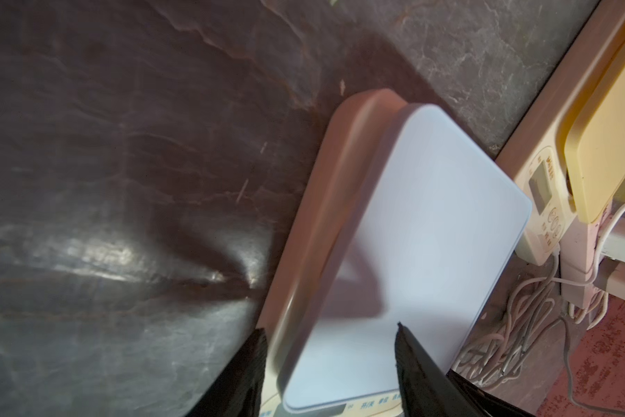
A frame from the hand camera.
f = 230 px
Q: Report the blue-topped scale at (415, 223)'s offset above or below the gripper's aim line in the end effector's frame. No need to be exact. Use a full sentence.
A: For the arm to point straight at the blue-topped scale at (415, 223), its up/down shift in the tool frame is 4 cm up.
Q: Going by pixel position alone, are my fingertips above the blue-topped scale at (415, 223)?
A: No.
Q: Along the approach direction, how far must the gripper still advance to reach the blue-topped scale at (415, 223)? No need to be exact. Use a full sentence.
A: The forward distance from the fingertips along the approach axis to the blue-topped scale at (415, 223) is 2 cm.
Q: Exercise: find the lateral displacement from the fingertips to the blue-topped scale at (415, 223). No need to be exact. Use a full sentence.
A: The TCP must translate sideways to align with the blue-topped scale at (415, 223), by 3 cm to the right.
